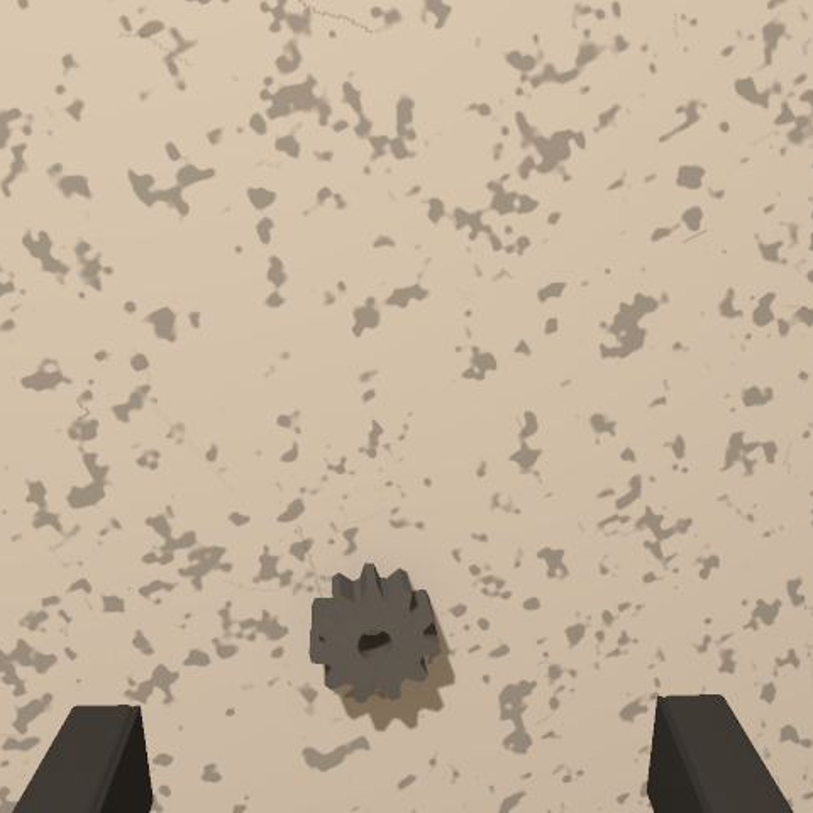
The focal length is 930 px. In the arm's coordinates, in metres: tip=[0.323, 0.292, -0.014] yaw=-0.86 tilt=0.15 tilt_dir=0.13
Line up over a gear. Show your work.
Gear: at (380, 649)
Spot straight below the gripper: (379, 609)
Offset right in the picture ≈ -0.001 m
Offset up in the picture ≈ -0.004 m
Picture right, in the arm's axes = (cos(yaw), sin(yaw)) = (cos(-0.86), sin(-0.86)) = (0.652, -0.758)
Picture up, in the arm's axes = (-sin(yaw), cos(yaw)) = (0.758, 0.652)
Move = offset right × picture right + offset up × picture up = -0.001 × (0.652, -0.758) + (-0.004) × (0.758, 0.652) = (-0.004, -0.002) m
New position = tip + move = (0.323, 0.292) + (-0.004, -0.002) = (0.319, 0.290) m
Distance to move = √((-0.004)² + (-0.002)²) = 0.004 m
Lined up already (within 0.02 m)? 0.004 < 0.02, so yes
